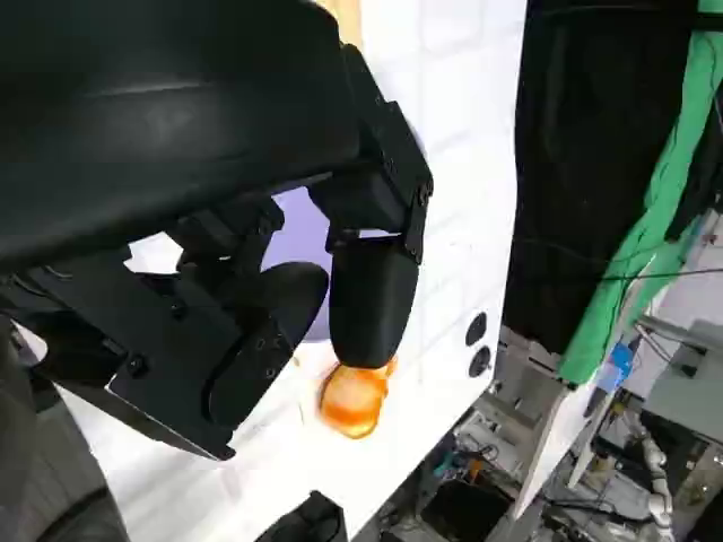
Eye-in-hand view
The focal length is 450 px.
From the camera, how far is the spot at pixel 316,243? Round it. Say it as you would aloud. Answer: Thirty-six centimetres.
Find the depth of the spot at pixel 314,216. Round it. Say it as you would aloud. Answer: Thirty-five centimetres.
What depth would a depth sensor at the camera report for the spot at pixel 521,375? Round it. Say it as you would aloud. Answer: Two hundred fifteen centimetres.
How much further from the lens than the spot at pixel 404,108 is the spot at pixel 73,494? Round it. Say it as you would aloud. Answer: Fifty-four centimetres.
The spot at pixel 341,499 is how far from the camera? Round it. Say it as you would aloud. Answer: Fifty-five centimetres.
